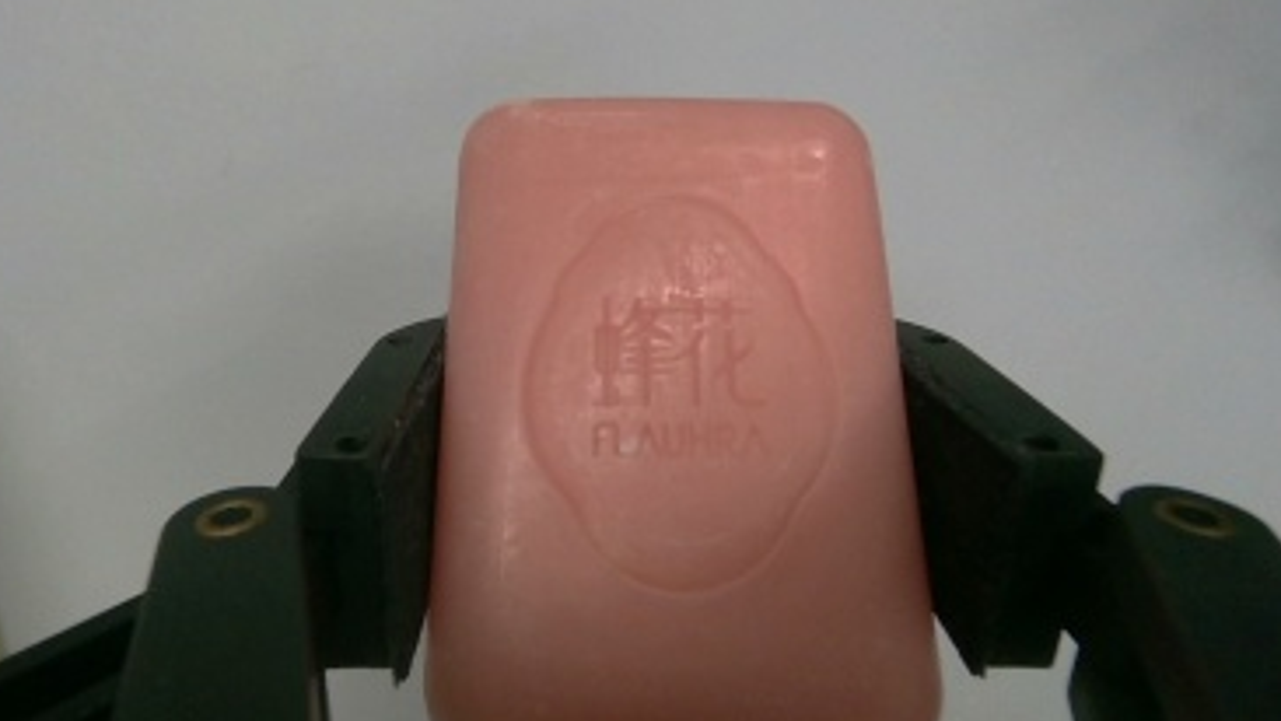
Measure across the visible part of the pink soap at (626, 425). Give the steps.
Actual span ≈ 4.4 cm
Edges: (446, 425), (904, 425)
Span in pixels = 904 - 446 = 458 px
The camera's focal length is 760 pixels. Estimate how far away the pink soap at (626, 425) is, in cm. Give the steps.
Depth = focal length × actual span / span in pixels = 760 × 4.4 / 458 = 7.3 cm
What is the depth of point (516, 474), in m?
0.070
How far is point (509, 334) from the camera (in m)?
0.073
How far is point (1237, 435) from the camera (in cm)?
17.2
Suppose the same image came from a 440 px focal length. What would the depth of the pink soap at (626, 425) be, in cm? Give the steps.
Depth = focal length × actual span / span in pixels = 440 × 4.4 / 458 = 4.2 cm
